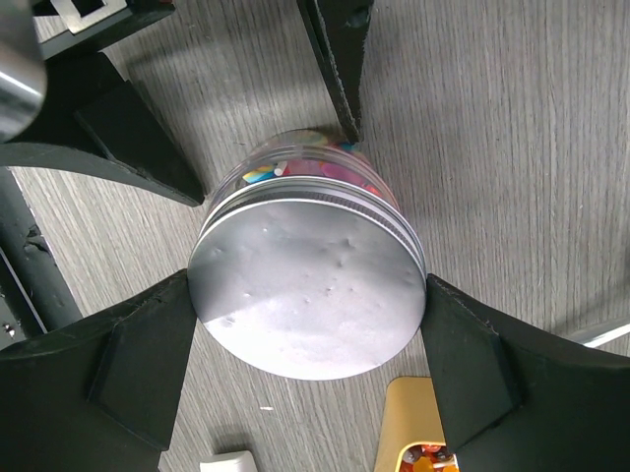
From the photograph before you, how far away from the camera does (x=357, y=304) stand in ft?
0.424

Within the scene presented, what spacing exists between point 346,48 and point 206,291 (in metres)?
0.094

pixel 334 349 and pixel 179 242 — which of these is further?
pixel 179 242

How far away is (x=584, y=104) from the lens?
185mm

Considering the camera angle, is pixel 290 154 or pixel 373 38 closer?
pixel 290 154

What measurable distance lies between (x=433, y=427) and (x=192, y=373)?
0.153 m

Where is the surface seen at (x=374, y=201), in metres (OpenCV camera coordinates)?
(0.018, -0.011, 0.120)

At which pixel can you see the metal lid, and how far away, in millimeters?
(305,285), 127 millimeters

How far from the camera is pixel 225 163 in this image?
0.201 meters

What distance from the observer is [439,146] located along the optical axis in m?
0.194

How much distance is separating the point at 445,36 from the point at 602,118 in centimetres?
8.9

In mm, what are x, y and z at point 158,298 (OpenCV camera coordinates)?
(-46, 18, 111)

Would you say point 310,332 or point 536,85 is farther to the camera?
point 536,85

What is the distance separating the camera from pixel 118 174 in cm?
15.4

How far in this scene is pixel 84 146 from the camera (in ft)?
0.431

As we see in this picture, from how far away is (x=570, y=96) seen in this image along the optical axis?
0.184 metres

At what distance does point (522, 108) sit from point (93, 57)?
0.642ft

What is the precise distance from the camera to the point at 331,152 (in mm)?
147
